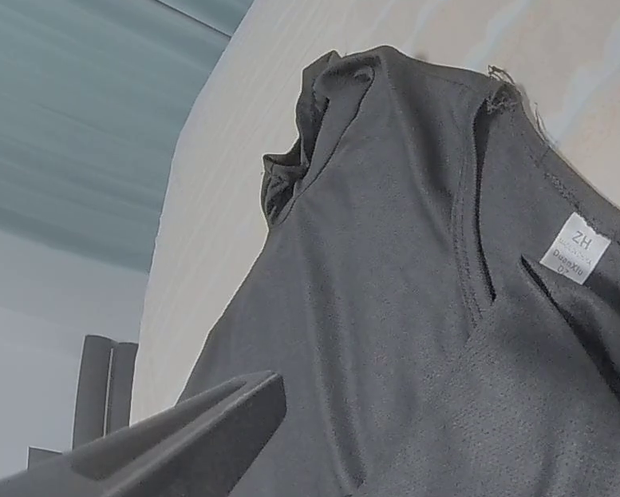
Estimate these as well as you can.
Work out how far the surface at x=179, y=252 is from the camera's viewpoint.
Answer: 803 mm
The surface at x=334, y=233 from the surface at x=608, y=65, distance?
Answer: 188 mm
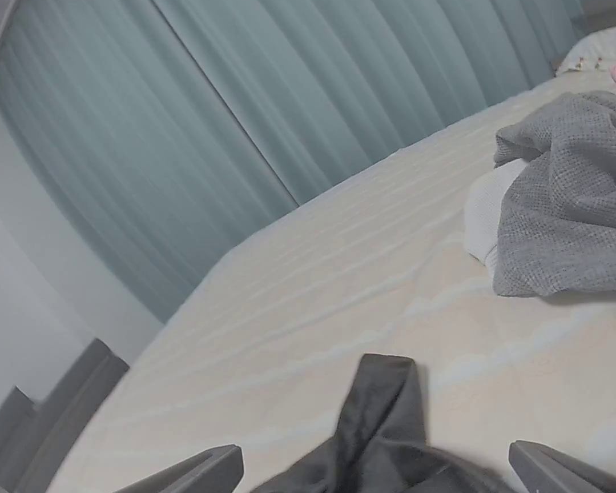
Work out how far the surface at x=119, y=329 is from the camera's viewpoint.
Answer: 2194 mm
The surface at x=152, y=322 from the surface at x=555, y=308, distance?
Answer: 2782 mm
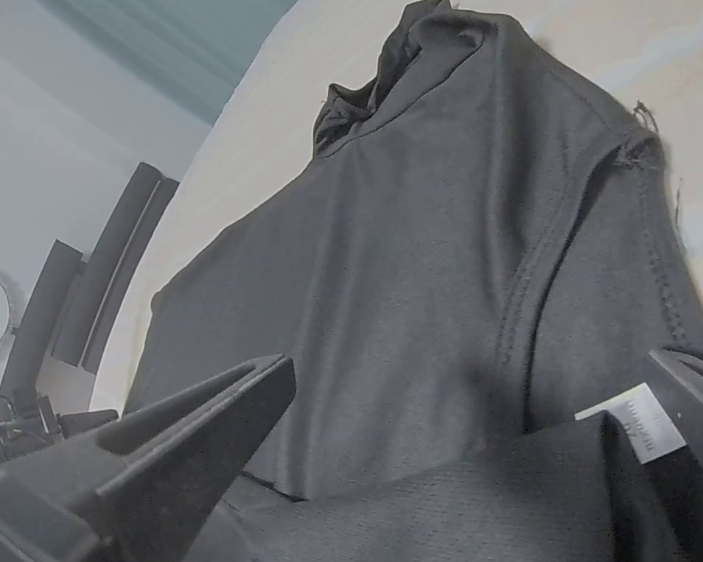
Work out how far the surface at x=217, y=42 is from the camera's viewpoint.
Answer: 1832 mm
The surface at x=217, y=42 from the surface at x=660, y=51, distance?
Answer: 2268 mm
